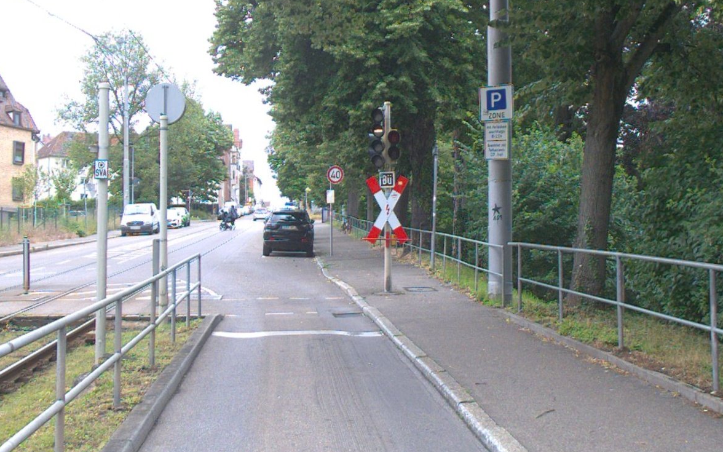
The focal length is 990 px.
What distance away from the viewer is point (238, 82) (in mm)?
30953

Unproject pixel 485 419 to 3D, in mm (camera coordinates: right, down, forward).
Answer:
(898, 1339, 7313)

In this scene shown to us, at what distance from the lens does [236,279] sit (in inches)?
959

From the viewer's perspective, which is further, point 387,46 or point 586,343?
point 387,46

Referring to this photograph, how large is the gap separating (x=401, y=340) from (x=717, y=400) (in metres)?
5.18

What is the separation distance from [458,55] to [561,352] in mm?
21689

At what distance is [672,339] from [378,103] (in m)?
15.0

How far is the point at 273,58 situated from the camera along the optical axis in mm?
28402

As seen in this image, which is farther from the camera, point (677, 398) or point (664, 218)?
point (664, 218)

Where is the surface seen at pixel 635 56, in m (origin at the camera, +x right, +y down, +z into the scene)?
(3.76, -2.23, 13.84)

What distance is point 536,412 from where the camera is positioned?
7520 mm

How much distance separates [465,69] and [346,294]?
331 inches

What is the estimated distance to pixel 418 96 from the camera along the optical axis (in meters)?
26.5

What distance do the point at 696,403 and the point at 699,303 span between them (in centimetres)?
441

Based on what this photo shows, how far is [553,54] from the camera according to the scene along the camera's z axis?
12.4 m

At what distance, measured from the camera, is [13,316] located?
16587 millimetres

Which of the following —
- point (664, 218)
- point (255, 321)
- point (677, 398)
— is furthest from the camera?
point (255, 321)

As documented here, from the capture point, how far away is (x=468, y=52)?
26359 mm

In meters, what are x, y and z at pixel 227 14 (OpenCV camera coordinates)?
(-4.11, -6.21, 30.28)

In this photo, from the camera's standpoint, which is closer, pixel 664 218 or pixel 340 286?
pixel 664 218

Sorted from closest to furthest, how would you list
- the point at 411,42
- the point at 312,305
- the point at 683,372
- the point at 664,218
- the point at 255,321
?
1. the point at 683,372
2. the point at 664,218
3. the point at 255,321
4. the point at 312,305
5. the point at 411,42

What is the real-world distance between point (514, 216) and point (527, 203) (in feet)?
2.14

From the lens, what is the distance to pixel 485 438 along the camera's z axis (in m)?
7.08
